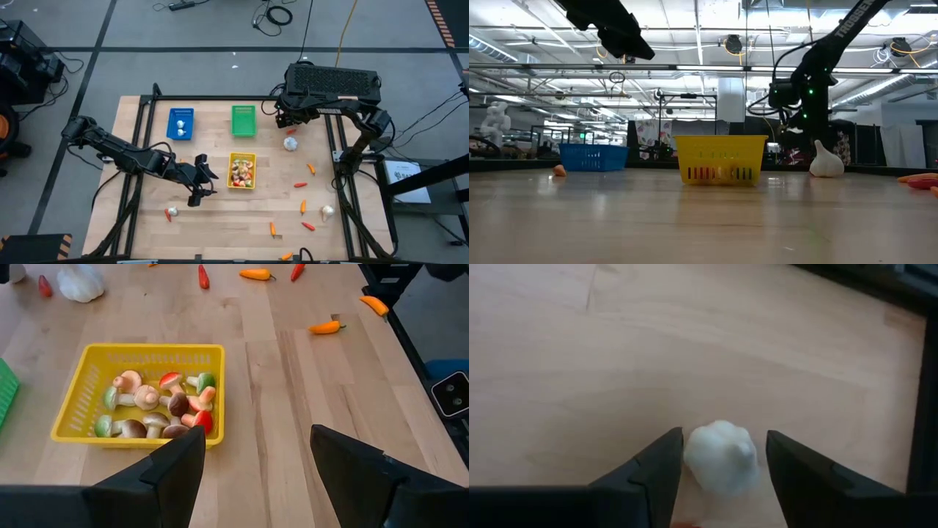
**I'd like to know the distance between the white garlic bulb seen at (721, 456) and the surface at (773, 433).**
3.1 centimetres

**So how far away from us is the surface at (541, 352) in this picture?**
11.2 centimetres

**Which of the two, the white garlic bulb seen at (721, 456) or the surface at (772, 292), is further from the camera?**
the surface at (772, 292)

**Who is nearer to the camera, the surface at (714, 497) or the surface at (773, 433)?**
the surface at (773, 433)

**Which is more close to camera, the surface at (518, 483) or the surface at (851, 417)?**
the surface at (518, 483)

